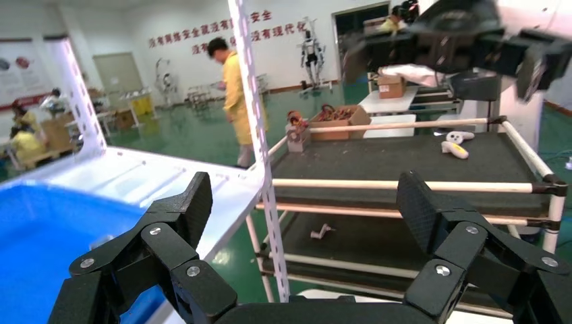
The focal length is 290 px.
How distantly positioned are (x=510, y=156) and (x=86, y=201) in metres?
1.365

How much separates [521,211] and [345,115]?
1.132m

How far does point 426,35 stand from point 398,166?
1.043 meters

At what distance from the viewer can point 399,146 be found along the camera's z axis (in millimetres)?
1427

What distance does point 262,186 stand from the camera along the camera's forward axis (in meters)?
0.605

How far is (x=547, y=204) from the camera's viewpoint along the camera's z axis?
0.833 meters

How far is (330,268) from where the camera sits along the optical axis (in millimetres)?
1270

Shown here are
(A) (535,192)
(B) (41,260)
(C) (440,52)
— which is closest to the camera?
(C) (440,52)

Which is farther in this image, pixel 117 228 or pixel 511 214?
pixel 511 214

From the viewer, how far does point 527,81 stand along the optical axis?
0.560 ft

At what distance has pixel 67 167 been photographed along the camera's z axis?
26.84 inches

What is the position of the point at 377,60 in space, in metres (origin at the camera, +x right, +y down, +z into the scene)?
(0.077, -0.089, 0.249)

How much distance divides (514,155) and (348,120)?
0.835 meters

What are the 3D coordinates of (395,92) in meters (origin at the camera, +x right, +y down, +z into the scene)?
(1.205, -0.813, 3.237)

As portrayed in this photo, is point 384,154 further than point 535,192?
Yes

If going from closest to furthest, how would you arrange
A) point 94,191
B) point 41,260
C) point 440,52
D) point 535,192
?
point 440,52 → point 41,260 → point 94,191 → point 535,192

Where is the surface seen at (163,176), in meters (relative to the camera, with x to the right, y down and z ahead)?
(-0.280, 0.025, 0.666)

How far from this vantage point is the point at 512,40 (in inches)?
8.06

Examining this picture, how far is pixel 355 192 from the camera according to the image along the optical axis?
3.422ft

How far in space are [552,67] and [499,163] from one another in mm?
1130

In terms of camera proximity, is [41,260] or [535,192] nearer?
[41,260]

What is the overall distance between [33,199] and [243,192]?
1.172 ft

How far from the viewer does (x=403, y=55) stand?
25.5 centimetres
